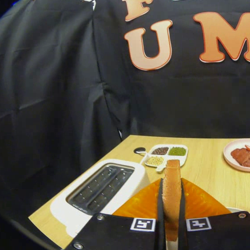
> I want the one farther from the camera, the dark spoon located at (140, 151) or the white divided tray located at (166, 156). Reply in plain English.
The dark spoon, I'd say.
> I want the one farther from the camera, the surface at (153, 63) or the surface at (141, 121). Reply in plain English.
The surface at (141, 121), I'd say.
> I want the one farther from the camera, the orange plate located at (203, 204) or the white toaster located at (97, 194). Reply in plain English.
The white toaster, I'd say.
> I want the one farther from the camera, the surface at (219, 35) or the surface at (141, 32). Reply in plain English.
The surface at (141, 32), I'd say.
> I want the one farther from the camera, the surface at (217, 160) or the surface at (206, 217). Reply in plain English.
The surface at (217, 160), I'd say.
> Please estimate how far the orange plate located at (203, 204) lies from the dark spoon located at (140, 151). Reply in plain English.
It's about 56.3 centimeters.
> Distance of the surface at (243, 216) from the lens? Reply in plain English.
It's 4.7 centimeters away.
